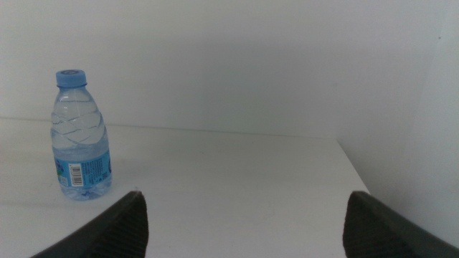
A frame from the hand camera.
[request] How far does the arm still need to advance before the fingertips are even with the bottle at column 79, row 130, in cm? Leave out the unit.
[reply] 26.4
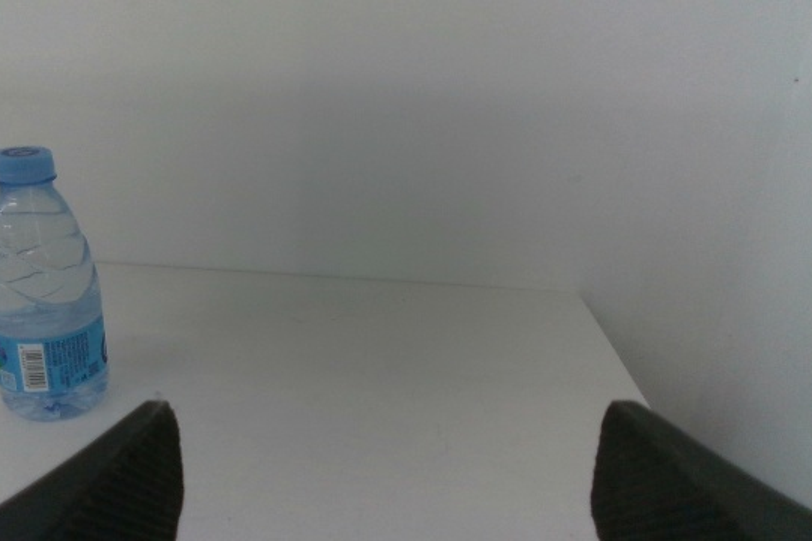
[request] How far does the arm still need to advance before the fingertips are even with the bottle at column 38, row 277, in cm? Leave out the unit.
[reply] 26.3
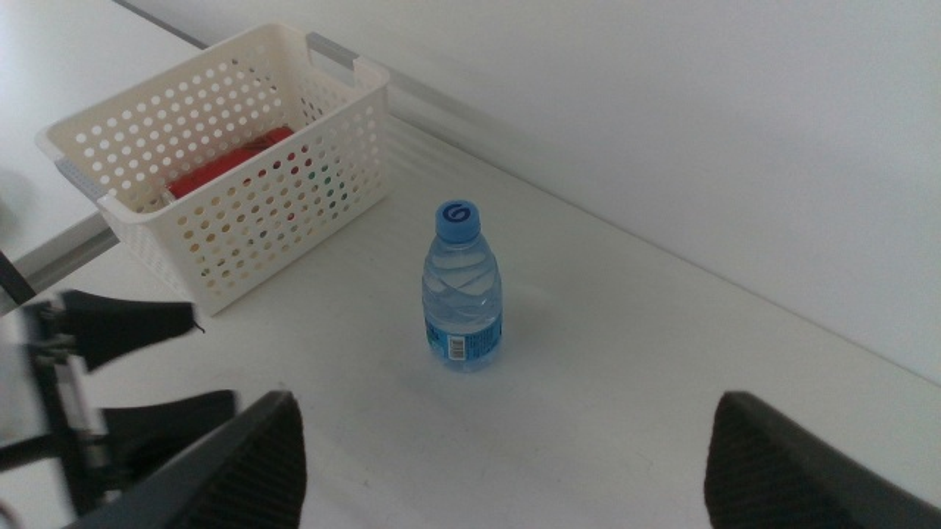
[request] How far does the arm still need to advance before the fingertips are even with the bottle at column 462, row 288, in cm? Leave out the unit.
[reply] 35.6
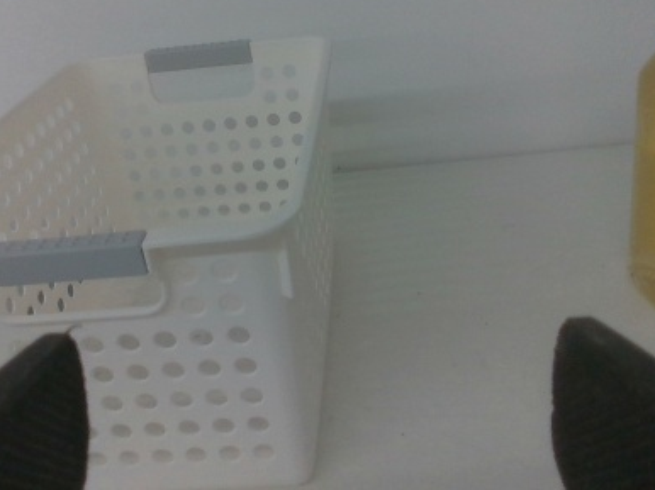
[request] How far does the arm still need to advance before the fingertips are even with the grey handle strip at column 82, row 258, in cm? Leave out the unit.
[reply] 13.9
